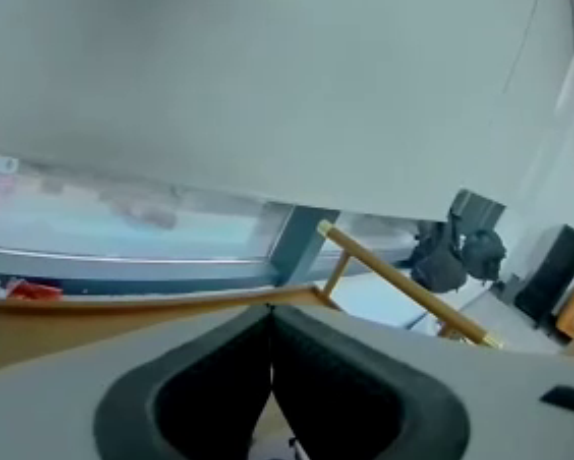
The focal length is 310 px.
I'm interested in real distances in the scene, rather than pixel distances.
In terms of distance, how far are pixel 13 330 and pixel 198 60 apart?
0.455 m

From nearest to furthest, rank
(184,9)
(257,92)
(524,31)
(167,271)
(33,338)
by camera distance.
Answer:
1. (33,338)
2. (184,9)
3. (257,92)
4. (167,271)
5. (524,31)

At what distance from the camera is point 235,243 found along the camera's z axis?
3.656 feet

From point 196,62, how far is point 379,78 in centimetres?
47.0

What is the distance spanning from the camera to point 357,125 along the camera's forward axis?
2.385ft

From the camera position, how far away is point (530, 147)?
2.026 m

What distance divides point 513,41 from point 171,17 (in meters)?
1.471

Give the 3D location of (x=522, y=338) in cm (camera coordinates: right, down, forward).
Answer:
(215.4, 110.8, 254.3)

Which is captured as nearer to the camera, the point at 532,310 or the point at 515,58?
the point at 515,58

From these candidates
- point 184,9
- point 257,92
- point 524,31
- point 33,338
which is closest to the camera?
point 33,338

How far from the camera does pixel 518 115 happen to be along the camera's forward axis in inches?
57.89

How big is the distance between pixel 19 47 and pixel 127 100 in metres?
0.177

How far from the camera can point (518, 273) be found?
3.210 metres

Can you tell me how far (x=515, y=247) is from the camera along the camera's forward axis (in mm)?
3091

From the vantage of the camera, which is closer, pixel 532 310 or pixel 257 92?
pixel 257 92

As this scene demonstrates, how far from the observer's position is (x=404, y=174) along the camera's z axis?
989 millimetres

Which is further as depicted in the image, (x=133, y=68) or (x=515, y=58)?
(x=515, y=58)

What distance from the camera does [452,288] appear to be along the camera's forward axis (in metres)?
1.654

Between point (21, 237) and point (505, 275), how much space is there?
421.3cm

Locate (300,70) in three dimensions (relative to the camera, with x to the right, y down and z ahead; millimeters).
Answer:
(30, -311, 546)

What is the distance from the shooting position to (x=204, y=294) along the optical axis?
35.45 inches

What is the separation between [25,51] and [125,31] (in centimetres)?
14.7

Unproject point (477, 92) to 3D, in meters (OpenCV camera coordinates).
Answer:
(0.765, -0.502, 1.028)
